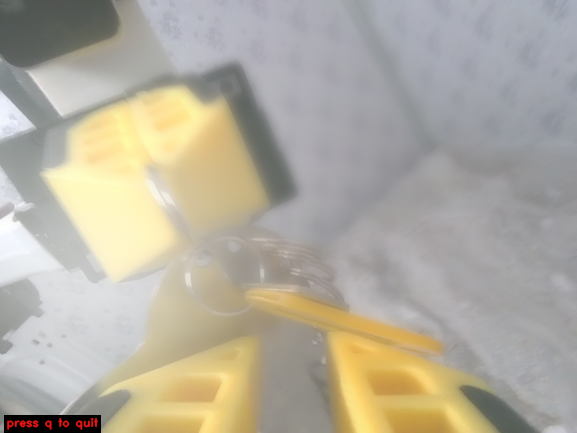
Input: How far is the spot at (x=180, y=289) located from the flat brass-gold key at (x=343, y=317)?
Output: 3.9 centimeters
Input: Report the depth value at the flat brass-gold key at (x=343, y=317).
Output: 8.4 centimeters
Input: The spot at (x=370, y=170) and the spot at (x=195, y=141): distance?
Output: 83.3 centimeters
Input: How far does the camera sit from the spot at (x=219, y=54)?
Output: 70.5 centimeters
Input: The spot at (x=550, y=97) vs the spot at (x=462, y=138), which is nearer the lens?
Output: the spot at (x=550, y=97)
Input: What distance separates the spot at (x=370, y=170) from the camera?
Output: 87.9 centimeters
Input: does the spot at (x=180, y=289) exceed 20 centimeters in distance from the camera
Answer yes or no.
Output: no
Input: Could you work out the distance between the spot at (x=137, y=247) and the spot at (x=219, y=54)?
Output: 71.3 centimeters
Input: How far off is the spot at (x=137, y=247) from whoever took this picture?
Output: 8.4 centimeters
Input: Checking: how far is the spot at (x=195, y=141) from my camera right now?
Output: 8.3 centimeters
